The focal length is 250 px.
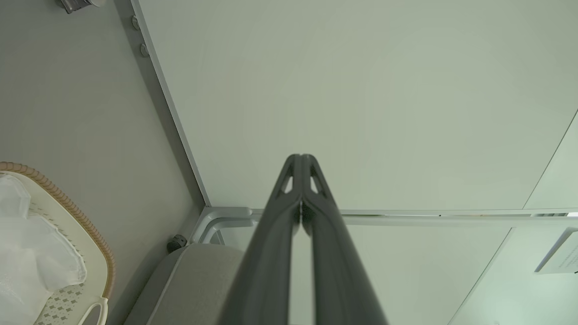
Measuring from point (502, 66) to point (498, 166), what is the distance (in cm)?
32.2

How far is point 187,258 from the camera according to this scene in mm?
700

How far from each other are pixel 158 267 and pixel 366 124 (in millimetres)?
712

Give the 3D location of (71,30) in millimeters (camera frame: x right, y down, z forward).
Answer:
(-449, -272, 477)

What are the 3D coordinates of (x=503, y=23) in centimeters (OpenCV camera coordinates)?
(46.5, -30.1, 48.2)

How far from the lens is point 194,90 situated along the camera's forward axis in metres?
0.674

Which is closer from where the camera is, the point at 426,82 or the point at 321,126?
the point at 426,82

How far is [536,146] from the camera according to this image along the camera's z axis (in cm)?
65.2

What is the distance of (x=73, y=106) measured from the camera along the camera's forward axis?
49.5 centimetres

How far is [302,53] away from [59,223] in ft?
1.869

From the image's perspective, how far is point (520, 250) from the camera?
35.65 inches

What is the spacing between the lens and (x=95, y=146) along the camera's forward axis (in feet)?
1.800

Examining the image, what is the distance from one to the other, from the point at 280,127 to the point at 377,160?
1.037 ft

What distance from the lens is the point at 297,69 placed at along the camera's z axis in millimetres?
610

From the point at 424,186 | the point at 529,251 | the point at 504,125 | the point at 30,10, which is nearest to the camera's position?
the point at 30,10

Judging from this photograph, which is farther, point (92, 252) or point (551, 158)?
point (551, 158)

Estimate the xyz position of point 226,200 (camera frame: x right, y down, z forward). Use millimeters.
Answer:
(-231, 142, 936)

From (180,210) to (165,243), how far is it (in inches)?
4.97

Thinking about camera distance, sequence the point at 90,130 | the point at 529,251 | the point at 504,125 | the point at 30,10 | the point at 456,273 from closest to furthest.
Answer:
the point at 30,10, the point at 90,130, the point at 504,125, the point at 529,251, the point at 456,273

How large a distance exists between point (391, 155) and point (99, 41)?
0.819 m

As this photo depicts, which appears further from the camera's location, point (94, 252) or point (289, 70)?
point (289, 70)

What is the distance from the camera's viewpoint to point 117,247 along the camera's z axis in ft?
2.032

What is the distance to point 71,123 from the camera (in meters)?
0.491
